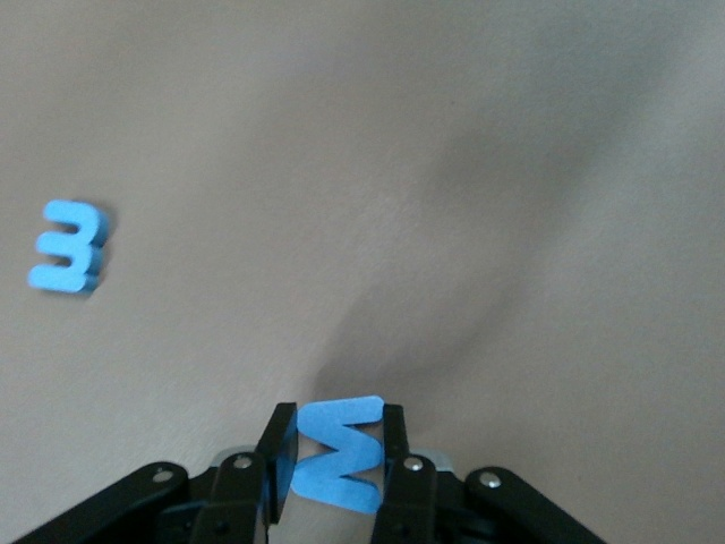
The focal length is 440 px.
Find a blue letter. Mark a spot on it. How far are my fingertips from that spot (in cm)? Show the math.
Where the fingertips would meet: pixel (338, 443), depth ≈ 16.4 cm
Blue letter: pixel (82, 246), depth ≈ 17.7 cm
Ahead = object depth − fingertip depth = 17.7 − 16.4 = 1.3 cm
Right of the fingertips ≈ -10.5 cm
Down from the fingertips ≈ -7.5 cm
Total distance = √(ahead² + right² + down²) = √(1.3² + (-10.5)² + (-7.5)²) = 13.0 cm
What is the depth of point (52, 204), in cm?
17.9
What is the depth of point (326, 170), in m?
0.185
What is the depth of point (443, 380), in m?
0.170
